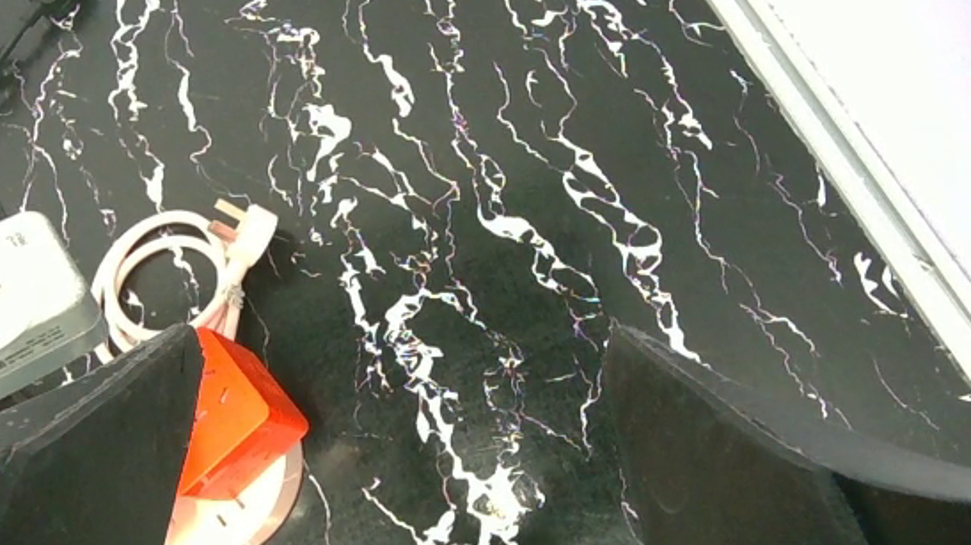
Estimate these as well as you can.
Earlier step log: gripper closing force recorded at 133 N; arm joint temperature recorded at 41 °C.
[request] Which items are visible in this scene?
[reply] Orange-red block, pale coiled cable with plug, pale rounded base, white and grey box-like object, dark gripper fingers, black marbled surface
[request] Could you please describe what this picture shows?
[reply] Two dark gripper fingers are positioned over a black marbled surface with white veins, near an orange-red block, a coiled pale cable with a plug, and a white and grey box-like object.
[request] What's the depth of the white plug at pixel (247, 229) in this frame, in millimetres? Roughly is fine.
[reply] 418
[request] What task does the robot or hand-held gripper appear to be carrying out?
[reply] Picking up or placing an orange-red block
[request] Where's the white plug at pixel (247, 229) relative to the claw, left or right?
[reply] left
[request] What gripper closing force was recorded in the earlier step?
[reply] 133 N
